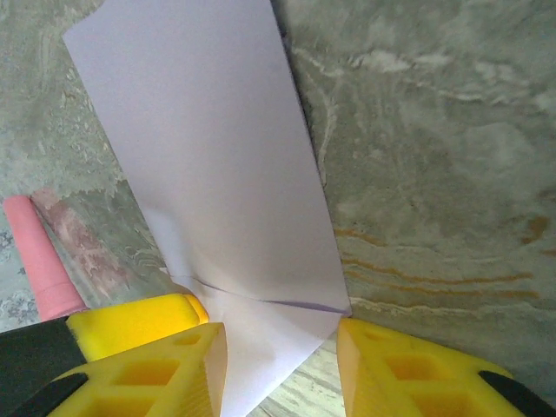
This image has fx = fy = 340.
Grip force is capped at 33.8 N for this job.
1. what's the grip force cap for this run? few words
33.8 N
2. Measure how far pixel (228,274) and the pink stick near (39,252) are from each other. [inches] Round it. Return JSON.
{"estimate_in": 11}
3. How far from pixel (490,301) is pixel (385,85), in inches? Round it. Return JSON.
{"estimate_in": 2}
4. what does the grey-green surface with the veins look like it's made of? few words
Marble or marble-look stone
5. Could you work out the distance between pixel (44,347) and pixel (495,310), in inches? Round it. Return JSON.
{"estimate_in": 5}
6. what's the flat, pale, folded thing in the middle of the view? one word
Paper
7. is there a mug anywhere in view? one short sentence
No, there's no mug in view.
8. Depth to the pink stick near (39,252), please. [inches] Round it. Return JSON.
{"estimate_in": 12}
